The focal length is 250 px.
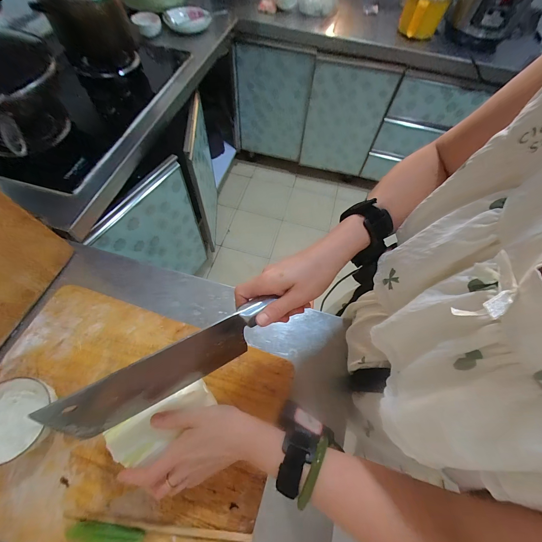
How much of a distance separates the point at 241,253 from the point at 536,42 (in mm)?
1918

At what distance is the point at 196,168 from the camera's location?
1.098m

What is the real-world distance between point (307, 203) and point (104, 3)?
4.289ft

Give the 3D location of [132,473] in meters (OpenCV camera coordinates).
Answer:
(-0.149, 0.219, 0.268)

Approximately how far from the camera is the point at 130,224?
2.547 ft

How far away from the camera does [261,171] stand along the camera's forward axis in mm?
1836

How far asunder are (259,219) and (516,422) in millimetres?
1571

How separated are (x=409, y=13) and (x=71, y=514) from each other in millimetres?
1918

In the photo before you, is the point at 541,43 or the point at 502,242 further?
the point at 541,43

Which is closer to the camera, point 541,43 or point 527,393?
point 527,393

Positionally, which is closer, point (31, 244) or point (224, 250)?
point (31, 244)

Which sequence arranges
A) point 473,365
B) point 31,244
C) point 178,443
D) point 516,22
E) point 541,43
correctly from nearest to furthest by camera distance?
point 473,365 < point 178,443 < point 31,244 < point 516,22 < point 541,43

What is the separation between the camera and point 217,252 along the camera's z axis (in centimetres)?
148.7

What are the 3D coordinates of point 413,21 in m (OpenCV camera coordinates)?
(0.646, -1.128, 1.189)

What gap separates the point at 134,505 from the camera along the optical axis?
32.0 cm

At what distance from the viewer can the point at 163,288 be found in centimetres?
50.0

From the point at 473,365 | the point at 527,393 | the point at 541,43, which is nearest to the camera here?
the point at 527,393

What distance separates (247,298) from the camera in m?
0.285

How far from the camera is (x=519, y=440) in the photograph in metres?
0.138

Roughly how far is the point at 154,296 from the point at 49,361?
181 millimetres

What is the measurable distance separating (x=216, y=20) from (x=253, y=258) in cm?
111.1

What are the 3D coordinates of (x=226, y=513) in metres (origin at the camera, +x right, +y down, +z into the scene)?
(-0.058, 0.316, 0.323)

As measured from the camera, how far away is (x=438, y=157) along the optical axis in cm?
29.5
